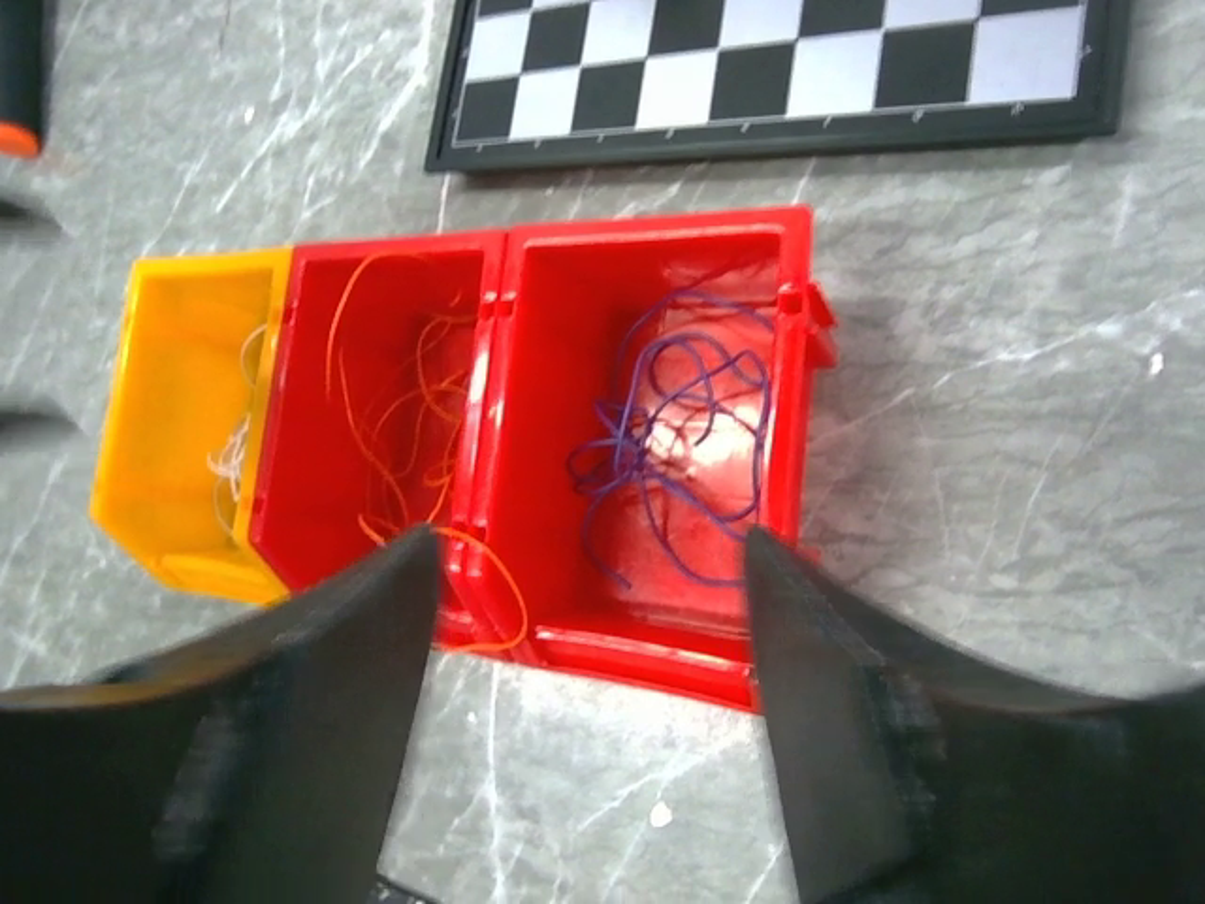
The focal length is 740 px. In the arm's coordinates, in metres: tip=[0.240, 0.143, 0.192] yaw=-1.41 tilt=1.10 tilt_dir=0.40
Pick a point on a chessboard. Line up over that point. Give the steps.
Chessboard: at (554, 83)
Where the gripper would land: (798, 558)
Gap right in the image ≈ -0.104 m
Gap up in the image ≈ 0.237 m
Image right, in the arm's axes = (cos(yaw), sin(yaw)) = (cos(-1.41), sin(-1.41)) = (0.160, -0.987)
Image up, in the arm's axes = (-sin(yaw), cos(yaw)) = (0.987, 0.160)
Move = gap right × image right + gap up × image up = -0.104 × (0.160, -0.987) + 0.237 × (0.987, 0.160) = (0.217, 0.141) m
Goal = tip + move = (0.240, 0.143) + (0.217, 0.141) = (0.457, 0.284) m
Length of the move = √(0.217² + 0.141²) = 0.259 m
Lined up before the move (within 0.02 m)? 0.259 ≥ 0.02, so no
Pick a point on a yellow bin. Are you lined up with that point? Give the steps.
Yellow bin: at (174, 494)
Where the gripper would land: (798, 558)
Gap right in the image ≈ -0.339 m
Gap up in the image ≈ 0.038 m
Image right, in the arm's axes = (cos(yaw), sin(yaw)) = (cos(-1.41), sin(-1.41)) = (0.160, -0.987)
Image up, in the arm's axes = (-sin(yaw), cos(yaw)) = (0.987, 0.160)
Move = gap right × image right + gap up × image up = -0.339 × (0.160, -0.987) + 0.038 × (0.987, 0.160) = (-0.017, 0.341) m
Goal = tip + move = (0.240, 0.143) + (-0.017, 0.341) = (0.223, 0.484) m
Length of the move = √((-0.017)² + 0.341²) = 0.341 m
Lined up (within 0.02 m)? 0.341 ≥ 0.02, so no
